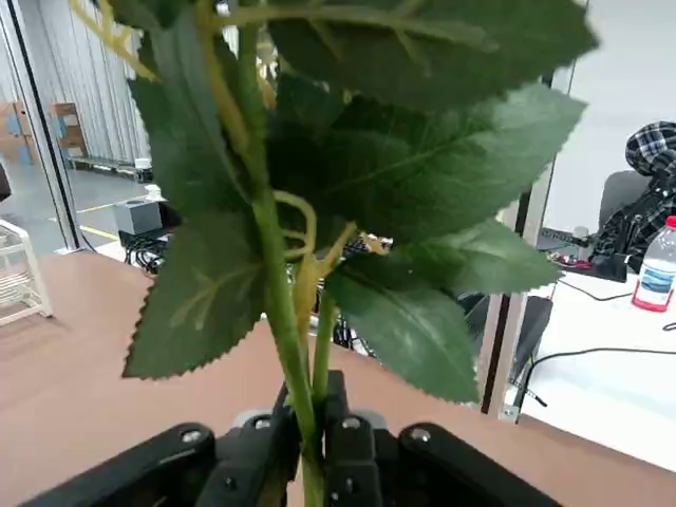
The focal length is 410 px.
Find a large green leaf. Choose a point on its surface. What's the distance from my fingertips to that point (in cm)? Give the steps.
Where the fingertips would meet: pixel (318, 392), depth ~ 15.6 cm
Large green leaf: pixel (430, 55), depth ~ 7.0 cm
Forward = object depth - fingertip depth = 7.0 - 15.6 = -8.6 cm
Right of the fingertips ~ 2.4 cm
Down from the fingertips ~ -8.6 cm
Total distance = sqrt(forward**2 + right**2 + down**2) = sqrt((-8.6)**2 + 2.4**2 + (-8.6)**2) = 12.4 cm
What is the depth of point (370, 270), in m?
0.11
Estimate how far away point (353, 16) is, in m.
0.07
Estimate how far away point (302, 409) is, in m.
0.12
